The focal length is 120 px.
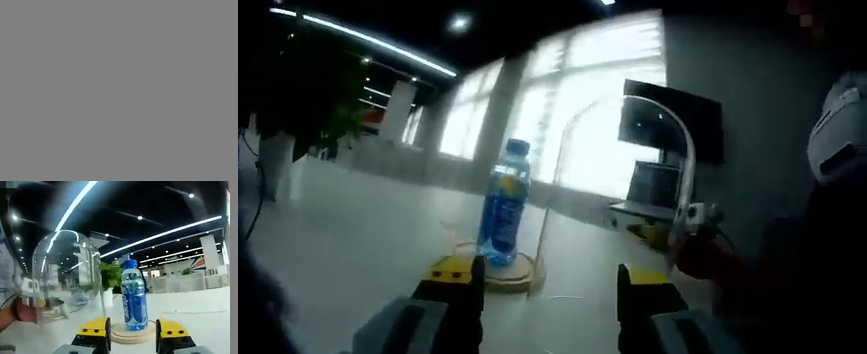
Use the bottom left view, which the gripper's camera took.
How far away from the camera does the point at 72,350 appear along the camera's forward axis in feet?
0.186

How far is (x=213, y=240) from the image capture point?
3.511 meters

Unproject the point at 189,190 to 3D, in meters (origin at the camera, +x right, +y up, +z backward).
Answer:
(1.738, 1.893, -1.975)

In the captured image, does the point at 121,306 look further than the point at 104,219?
No

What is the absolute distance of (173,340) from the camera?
62 millimetres

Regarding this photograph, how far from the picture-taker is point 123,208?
115.56 inches

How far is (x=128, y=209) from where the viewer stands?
117.18 inches

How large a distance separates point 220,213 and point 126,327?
14.586ft

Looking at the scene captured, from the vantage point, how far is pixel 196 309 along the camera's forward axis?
1.329 ft

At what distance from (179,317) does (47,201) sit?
3306 millimetres

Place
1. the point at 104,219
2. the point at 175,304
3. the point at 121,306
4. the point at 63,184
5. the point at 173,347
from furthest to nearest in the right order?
the point at 104,219 > the point at 63,184 > the point at 121,306 > the point at 175,304 > the point at 173,347

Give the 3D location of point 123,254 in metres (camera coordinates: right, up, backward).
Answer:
(0.357, 0.595, -5.213)

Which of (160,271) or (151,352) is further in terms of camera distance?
(160,271)

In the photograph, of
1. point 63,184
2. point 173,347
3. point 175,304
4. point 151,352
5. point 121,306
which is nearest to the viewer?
point 173,347

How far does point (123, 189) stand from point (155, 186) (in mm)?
729

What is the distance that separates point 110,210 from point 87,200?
2.480 ft

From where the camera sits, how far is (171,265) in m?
4.550

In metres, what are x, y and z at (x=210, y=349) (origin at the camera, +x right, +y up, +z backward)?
(0.177, -0.169, -0.130)

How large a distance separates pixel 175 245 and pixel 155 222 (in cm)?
179.5

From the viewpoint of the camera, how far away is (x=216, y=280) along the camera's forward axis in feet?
6.826

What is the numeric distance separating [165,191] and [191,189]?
70.0cm

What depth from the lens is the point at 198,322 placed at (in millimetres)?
269

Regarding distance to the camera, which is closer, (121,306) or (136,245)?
(121,306)
